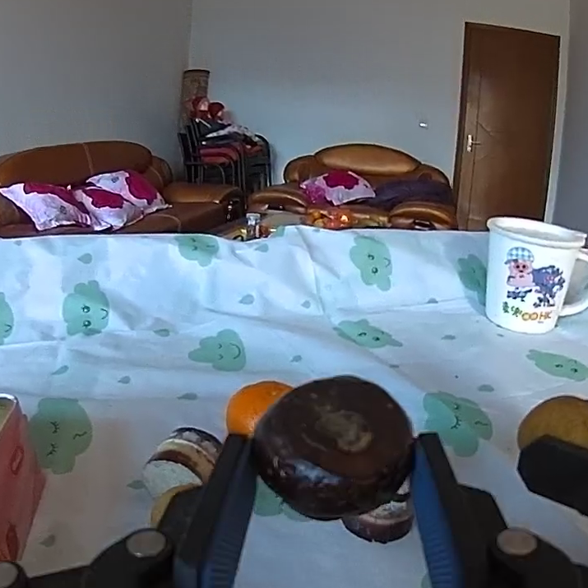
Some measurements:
The dark brown round fruit at (335, 442) is roughly 3.5 cm across.
Between the small yellow fruit at (576, 420) and the dark brown round fruit at (335, 442), the one that comes first in depth is the dark brown round fruit.
The cartoon mug is at a depth of 42.8 cm.
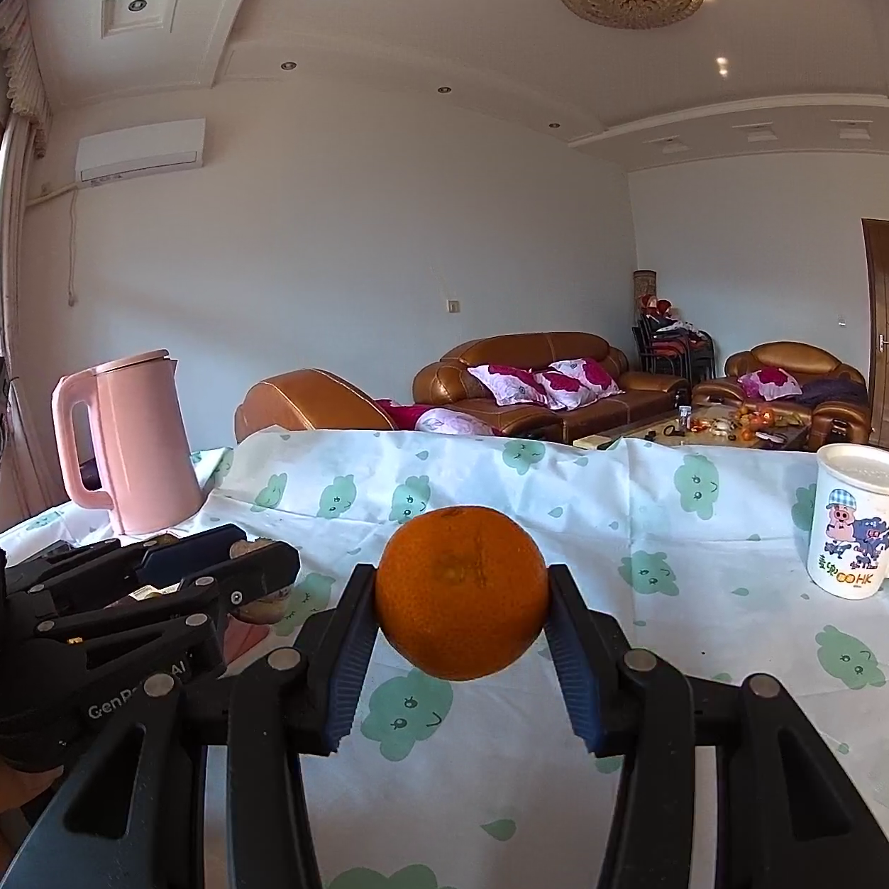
The orange at (462, 577) is roughly 4.4 cm across.
Between the pink kettle and the orange at (462, 577), the one that comes first in depth is the orange.
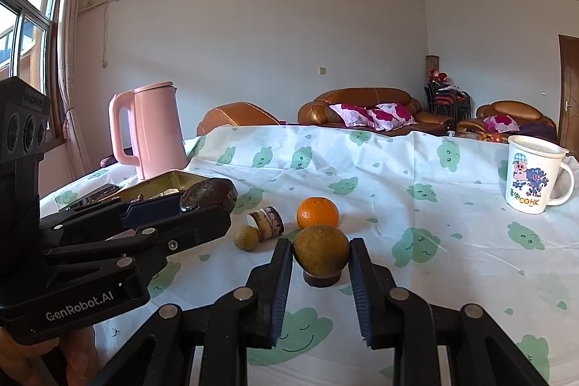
The brownish-yellow fruit at (320, 245) is roughly 2.5 cm across.
Between the large orange and the brownish-yellow fruit at (320, 245), the one that comes first in depth is the brownish-yellow fruit.
